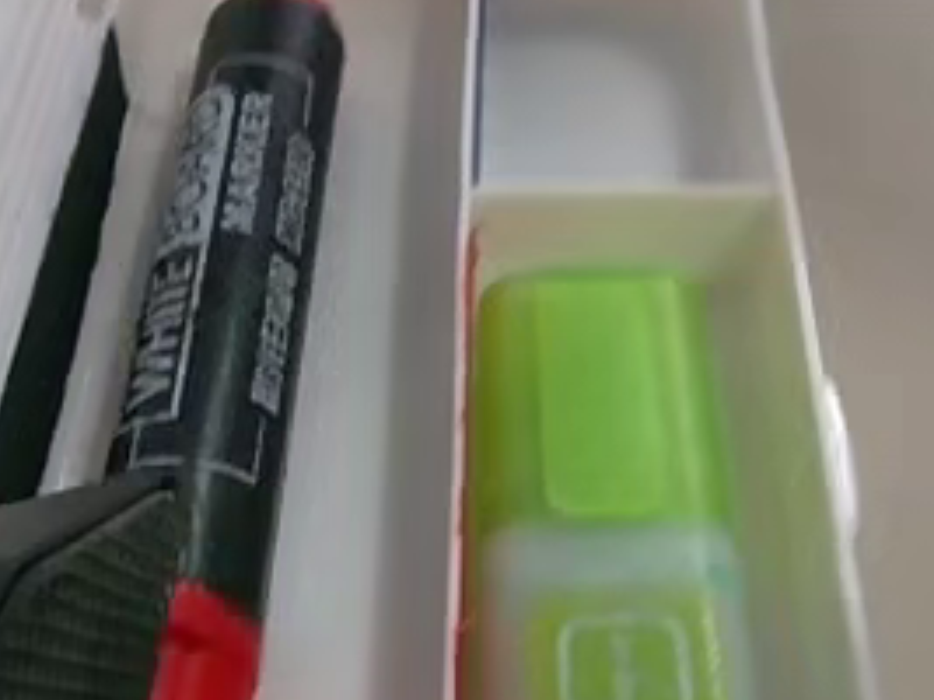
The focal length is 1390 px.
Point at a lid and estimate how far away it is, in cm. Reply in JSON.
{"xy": [592, 376], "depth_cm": 15.6}
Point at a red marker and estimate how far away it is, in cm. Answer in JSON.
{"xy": [236, 253], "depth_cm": 16.1}
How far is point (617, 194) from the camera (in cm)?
16.9
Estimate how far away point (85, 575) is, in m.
0.083
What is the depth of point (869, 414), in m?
0.171
